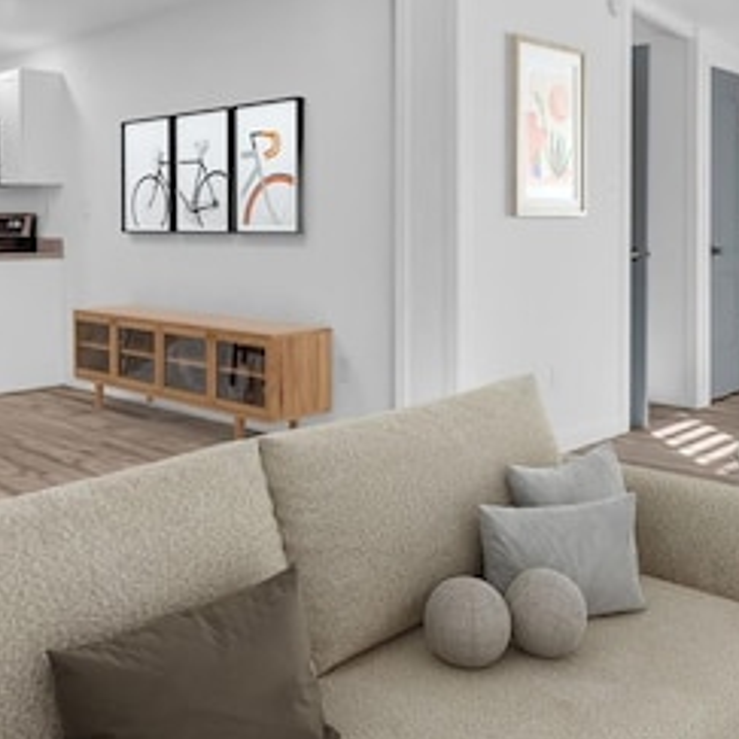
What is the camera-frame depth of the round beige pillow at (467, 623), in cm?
170.4
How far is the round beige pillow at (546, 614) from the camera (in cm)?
172.5
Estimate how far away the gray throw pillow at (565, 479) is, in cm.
206.9
